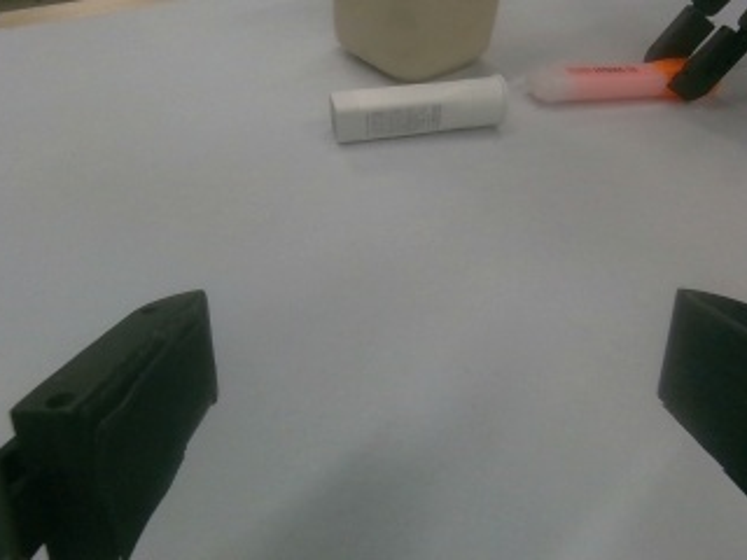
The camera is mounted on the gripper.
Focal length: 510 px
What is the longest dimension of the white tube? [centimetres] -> Somewhere around 8.9 cm.
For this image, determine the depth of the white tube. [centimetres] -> Close to 24.8 cm.
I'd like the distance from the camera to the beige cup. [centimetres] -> About 27.3 cm from the camera.
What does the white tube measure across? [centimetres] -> About 2.3 cm, judging by the image.
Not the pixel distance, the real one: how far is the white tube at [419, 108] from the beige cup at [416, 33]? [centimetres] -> That's roughly 5.5 cm.
